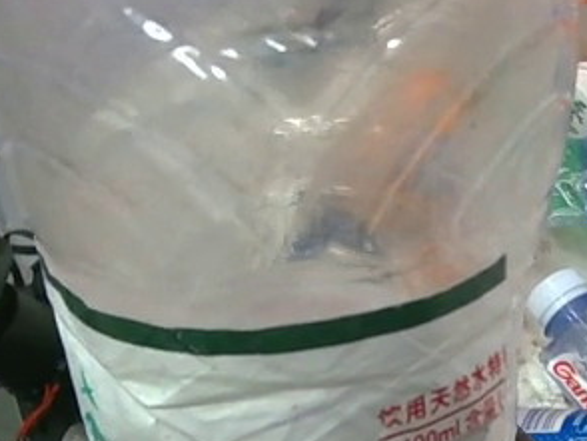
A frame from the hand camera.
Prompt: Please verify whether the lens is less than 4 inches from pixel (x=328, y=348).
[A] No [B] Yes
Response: [B]

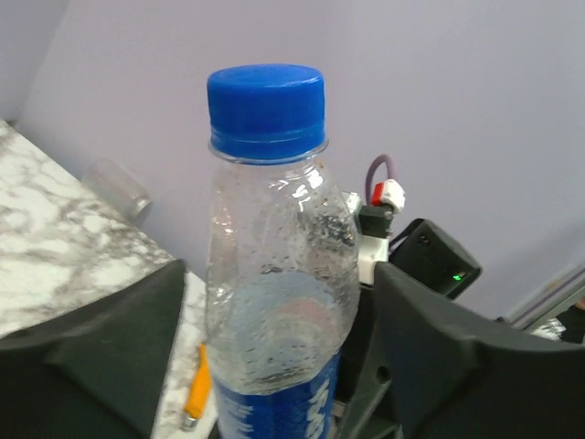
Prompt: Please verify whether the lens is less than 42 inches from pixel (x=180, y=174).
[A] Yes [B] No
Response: [A]

